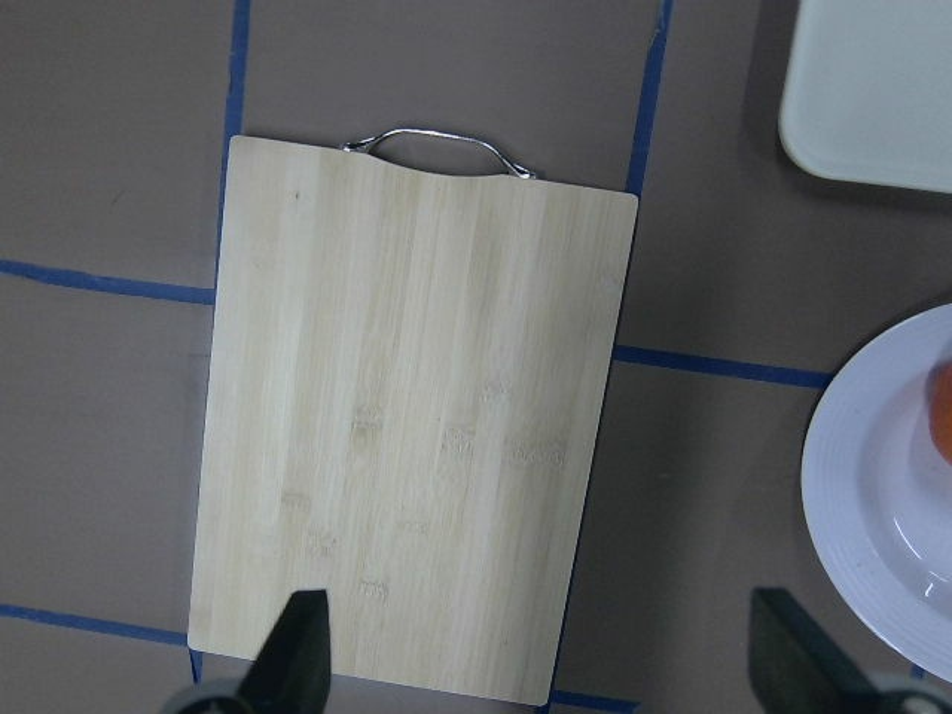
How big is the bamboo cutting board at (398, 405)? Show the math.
Actual size ≈ 32.5 cm
Opposite edges: (357, 676), (434, 174)
Size in pixels = √((434 - 357)² + (676 - 174)²) = 508 px
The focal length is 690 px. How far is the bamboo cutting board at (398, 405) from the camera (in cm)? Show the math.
Depth = focal length · actual size / size in pixels = 690 · 32.5 / 508 = 44.1 cm
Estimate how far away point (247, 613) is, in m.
0.449
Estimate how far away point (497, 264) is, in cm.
40.5
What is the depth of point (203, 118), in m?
0.407
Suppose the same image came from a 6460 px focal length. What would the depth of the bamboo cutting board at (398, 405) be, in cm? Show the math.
Depth = focal length · actual size / size in pixels = 6460 · 32.5 / 508 = 413.3 cm
